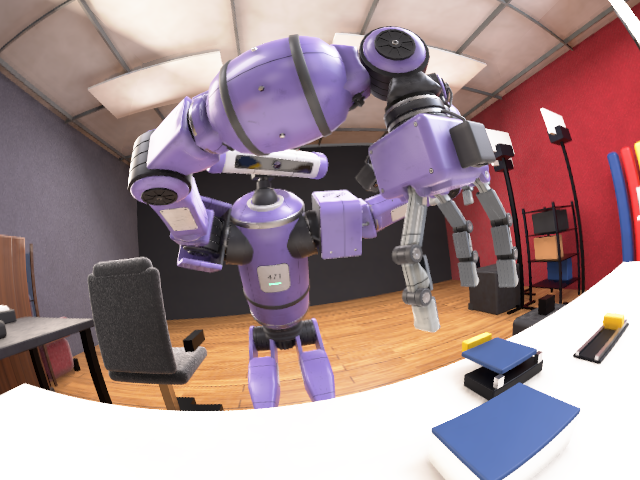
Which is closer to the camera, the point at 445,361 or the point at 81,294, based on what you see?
the point at 445,361

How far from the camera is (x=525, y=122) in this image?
2961 millimetres

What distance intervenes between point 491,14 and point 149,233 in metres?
6.63

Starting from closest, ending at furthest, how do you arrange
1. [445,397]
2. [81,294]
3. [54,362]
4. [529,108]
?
[445,397]
[54,362]
[81,294]
[529,108]

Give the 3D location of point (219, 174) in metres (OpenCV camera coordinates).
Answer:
(-2.075, -1.352, 5.006)

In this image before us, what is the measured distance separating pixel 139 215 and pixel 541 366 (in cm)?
614.7

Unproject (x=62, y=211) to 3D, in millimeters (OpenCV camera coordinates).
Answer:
(-3541, -392, 2326)

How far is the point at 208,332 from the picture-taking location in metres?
3.64

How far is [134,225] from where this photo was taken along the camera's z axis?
4517 mm

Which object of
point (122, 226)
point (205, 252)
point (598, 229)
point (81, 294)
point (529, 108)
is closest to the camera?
point (205, 252)

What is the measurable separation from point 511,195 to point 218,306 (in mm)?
5252

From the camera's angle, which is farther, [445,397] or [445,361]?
[445,361]

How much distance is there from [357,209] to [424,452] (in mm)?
542

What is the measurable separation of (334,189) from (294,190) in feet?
2.73

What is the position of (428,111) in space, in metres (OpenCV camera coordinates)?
(0.095, -0.112, 0.196)

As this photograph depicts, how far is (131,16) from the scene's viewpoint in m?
1.27

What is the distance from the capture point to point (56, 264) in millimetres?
2146

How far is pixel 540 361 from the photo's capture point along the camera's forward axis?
0.31 m

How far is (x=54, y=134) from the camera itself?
6.573ft

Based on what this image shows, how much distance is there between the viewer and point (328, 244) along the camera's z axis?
2.204 feet

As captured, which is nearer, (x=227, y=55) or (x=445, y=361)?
(x=445, y=361)

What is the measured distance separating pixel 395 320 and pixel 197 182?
4.52 m

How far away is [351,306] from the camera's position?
15.169 feet
